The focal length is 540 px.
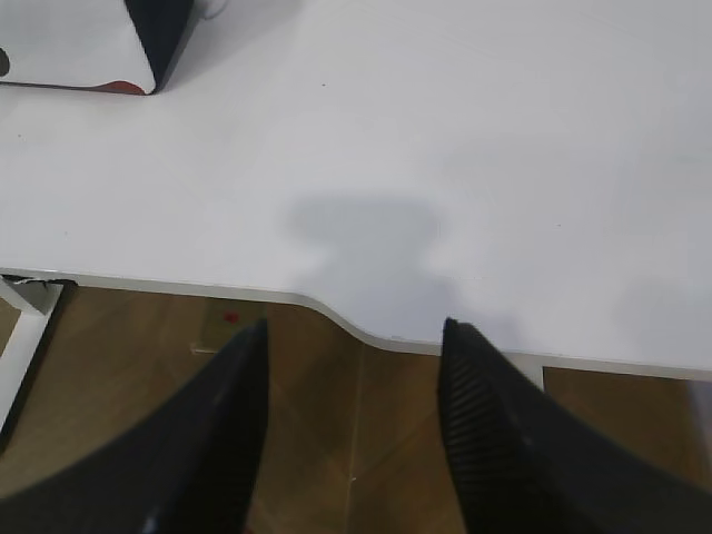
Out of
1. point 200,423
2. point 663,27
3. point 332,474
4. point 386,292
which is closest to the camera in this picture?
point 200,423

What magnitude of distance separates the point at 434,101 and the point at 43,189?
0.29 meters

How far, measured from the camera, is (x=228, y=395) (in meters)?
0.09

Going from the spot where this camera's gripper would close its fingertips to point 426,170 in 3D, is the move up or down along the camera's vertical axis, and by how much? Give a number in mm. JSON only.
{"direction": "up", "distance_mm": 78}

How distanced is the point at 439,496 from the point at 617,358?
770mm

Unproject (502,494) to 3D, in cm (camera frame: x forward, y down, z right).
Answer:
(8.1, 3.7, 2.1)

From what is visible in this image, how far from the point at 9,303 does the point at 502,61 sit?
3.916 ft

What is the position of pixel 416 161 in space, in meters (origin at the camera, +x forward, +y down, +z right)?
(0.385, -0.060, 0.041)

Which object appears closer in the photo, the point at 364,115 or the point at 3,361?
the point at 364,115

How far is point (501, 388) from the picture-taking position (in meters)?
0.09

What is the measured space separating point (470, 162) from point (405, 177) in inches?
1.84

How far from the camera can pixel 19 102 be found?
427 millimetres

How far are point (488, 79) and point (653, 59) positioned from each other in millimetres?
132

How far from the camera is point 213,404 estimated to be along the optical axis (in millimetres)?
85

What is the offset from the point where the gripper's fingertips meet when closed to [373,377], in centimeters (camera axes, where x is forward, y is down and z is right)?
(96.7, 23.6, 3.1)

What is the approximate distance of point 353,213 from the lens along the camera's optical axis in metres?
0.36

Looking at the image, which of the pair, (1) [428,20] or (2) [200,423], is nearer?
(2) [200,423]

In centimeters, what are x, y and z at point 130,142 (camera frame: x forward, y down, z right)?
(40.2, -7.6, -16.7)

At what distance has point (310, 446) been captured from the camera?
1025 millimetres

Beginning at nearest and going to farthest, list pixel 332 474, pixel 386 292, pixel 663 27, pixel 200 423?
pixel 200 423
pixel 386 292
pixel 663 27
pixel 332 474

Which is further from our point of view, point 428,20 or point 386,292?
point 428,20

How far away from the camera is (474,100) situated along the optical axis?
414mm

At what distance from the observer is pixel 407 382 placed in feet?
3.55

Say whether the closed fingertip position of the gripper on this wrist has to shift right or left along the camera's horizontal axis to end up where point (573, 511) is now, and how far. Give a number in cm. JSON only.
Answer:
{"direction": "right", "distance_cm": 2.4}

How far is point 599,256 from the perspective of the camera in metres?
0.34

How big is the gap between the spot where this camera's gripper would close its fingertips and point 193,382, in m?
0.04

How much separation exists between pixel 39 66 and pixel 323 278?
269mm
